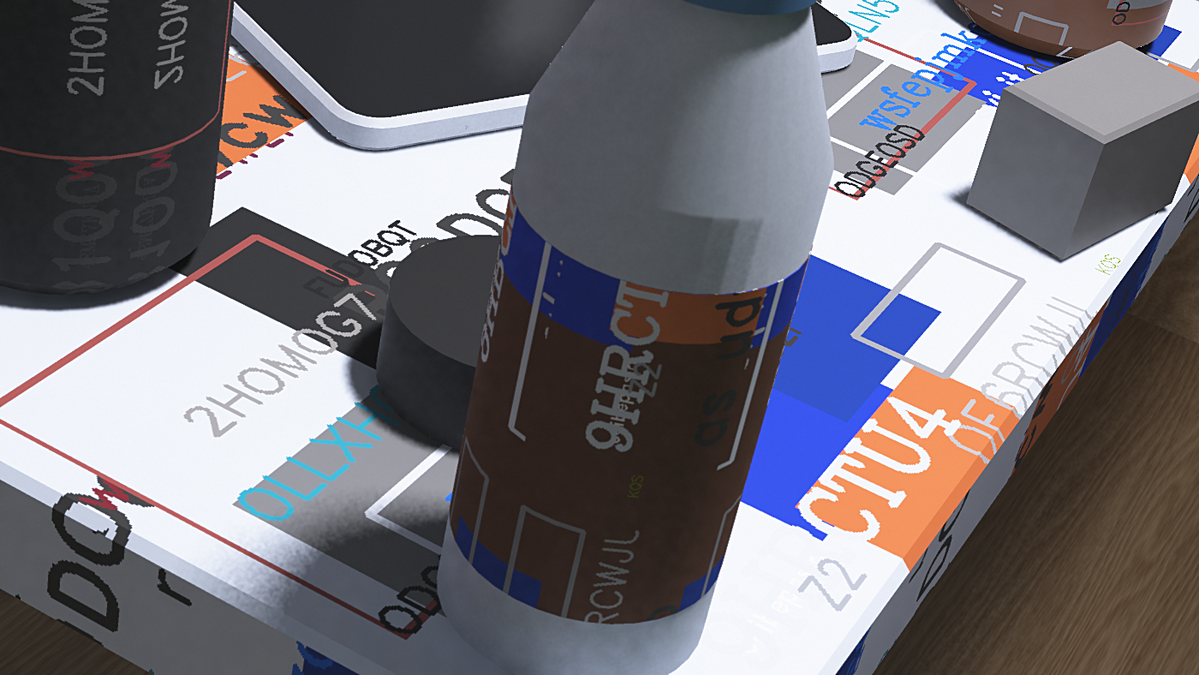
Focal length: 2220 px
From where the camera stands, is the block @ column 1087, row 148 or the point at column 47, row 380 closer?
point at column 47, row 380
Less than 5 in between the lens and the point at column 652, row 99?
nope
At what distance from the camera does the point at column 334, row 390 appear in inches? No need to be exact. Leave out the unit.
16
